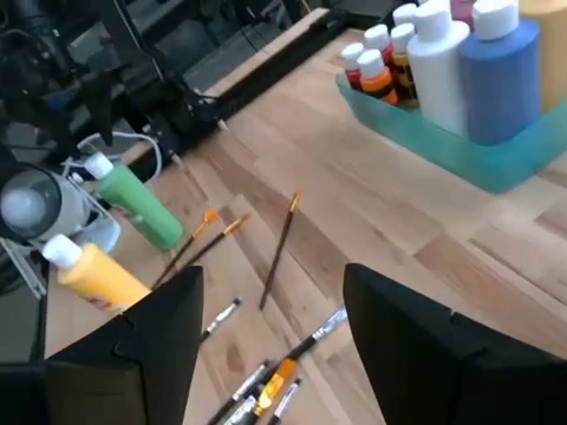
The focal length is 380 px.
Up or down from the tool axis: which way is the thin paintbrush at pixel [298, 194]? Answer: Move down.
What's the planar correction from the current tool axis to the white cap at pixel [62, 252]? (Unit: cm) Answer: In the gripper's frame, pointing the fingers straight at the white cap at pixel [62, 252] calls for a shift of 18.6 cm left and 10.9 cm down.
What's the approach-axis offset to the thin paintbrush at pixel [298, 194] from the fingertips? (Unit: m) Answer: 0.375 m in the pointing direction.
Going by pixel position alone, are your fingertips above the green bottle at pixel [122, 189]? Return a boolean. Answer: False.
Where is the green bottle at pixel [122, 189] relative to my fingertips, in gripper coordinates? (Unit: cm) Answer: It's 16.5 cm left, 8.6 cm down and 36.4 cm forward in the gripper's frame.
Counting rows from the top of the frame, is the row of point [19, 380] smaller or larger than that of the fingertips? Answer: The row number is larger for point [19, 380].
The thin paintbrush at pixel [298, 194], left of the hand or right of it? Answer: It's right for the thin paintbrush at pixel [298, 194].
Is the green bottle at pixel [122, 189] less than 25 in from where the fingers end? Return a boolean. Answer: true
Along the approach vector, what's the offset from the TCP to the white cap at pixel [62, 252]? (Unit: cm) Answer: About 23.3 cm, forward only.
